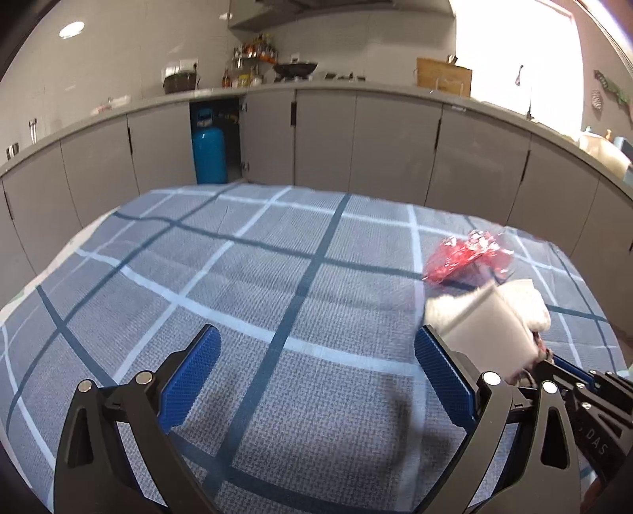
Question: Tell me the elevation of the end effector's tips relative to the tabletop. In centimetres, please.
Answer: 4.6

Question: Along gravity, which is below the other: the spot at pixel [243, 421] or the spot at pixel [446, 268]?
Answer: spot at pixel [243, 421]

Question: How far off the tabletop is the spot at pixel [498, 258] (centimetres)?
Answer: 2.2

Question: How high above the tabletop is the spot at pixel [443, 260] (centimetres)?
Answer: 2.8

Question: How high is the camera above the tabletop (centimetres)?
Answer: 15.3

